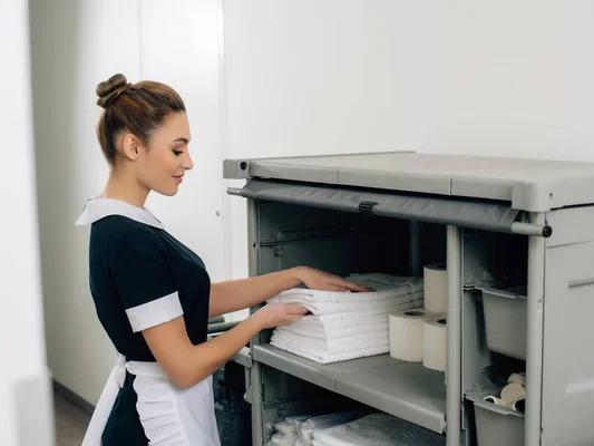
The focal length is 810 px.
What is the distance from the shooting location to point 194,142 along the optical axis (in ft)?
10.4

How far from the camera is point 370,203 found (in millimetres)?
1438

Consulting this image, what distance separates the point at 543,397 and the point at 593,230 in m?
0.26

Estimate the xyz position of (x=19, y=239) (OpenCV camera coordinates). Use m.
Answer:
(-0.92, 0.05, 2.68)

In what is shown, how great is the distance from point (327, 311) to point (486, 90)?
682 mm

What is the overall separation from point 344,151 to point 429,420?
1.17 m

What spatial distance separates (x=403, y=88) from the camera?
2136mm

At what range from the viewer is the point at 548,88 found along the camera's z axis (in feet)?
5.81

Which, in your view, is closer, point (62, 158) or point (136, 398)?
point (136, 398)

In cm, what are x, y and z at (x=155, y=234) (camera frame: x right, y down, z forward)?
(-29, 2, 165)

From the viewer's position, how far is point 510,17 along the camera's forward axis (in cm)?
184

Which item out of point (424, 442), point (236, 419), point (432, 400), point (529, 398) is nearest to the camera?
point (529, 398)

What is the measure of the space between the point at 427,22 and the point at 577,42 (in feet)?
1.51

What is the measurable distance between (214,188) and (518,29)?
5.09ft

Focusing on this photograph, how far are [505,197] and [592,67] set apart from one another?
2.15 feet

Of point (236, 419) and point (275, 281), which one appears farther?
point (236, 419)

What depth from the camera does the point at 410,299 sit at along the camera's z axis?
5.78 feet

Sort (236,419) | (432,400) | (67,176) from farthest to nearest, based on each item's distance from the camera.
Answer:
(67,176)
(236,419)
(432,400)

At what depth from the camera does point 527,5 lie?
1.80 metres

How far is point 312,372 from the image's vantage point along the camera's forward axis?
63.7 inches

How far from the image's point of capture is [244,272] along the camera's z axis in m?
2.94

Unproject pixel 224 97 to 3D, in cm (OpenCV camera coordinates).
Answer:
(-26, -46, 293)

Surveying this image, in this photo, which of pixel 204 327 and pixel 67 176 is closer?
pixel 204 327
